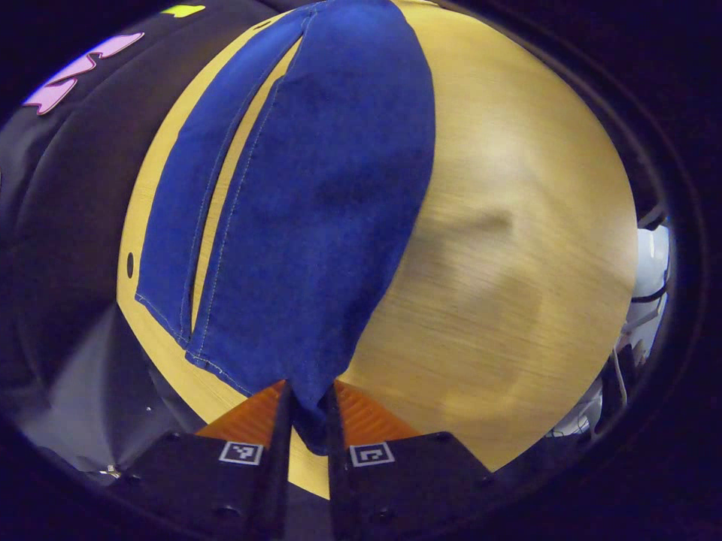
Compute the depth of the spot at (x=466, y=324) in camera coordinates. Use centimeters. 10.3
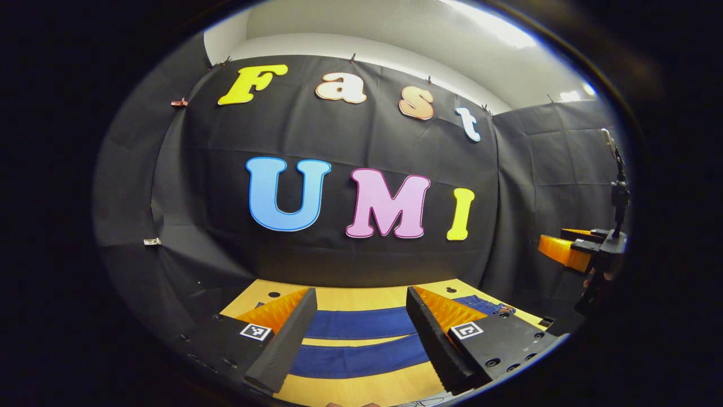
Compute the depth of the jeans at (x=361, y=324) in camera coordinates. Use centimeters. 49.5
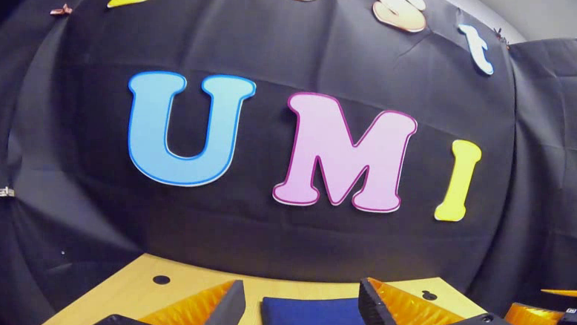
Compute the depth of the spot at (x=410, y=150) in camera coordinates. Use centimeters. 58.2
